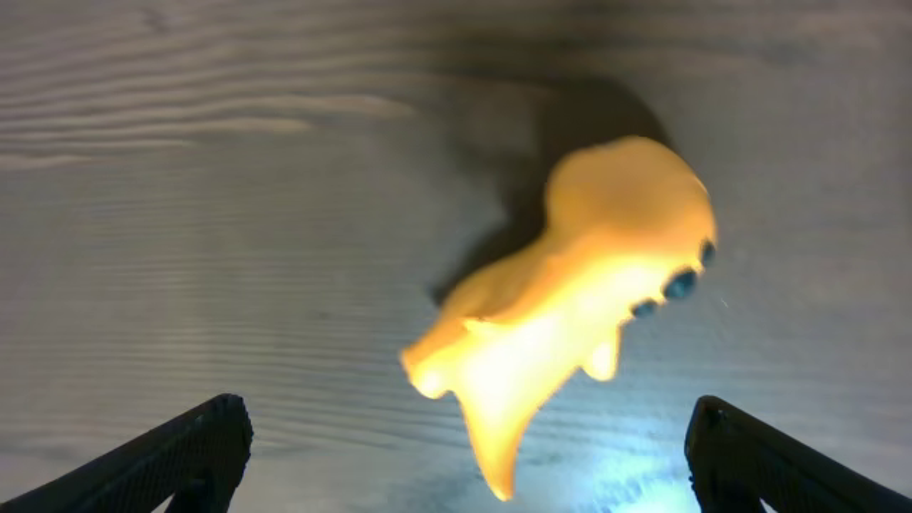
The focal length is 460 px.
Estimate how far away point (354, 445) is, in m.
0.261
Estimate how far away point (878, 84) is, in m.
0.194
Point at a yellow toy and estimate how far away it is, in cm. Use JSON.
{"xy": [536, 312], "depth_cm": 16.1}
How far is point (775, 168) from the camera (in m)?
0.205
